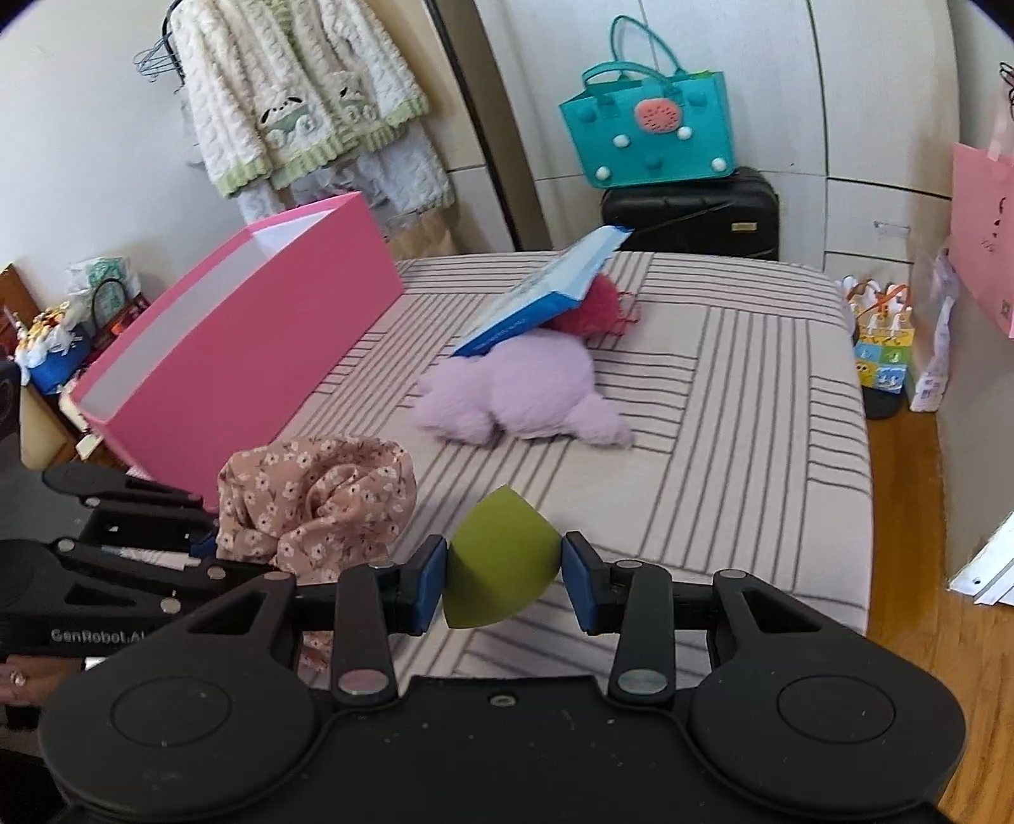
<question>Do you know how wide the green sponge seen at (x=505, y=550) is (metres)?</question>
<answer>Around 0.044 metres across.</answer>
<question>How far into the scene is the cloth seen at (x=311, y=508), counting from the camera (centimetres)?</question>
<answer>Roughly 16.1 centimetres.</answer>
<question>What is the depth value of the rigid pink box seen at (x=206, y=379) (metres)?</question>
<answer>It's about 0.270 metres away.</answer>
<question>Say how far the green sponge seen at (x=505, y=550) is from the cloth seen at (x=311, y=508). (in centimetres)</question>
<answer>My estimate is 7.4 centimetres.</answer>
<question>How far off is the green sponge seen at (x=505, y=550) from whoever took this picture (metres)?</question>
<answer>0.140 metres from the camera.</answer>
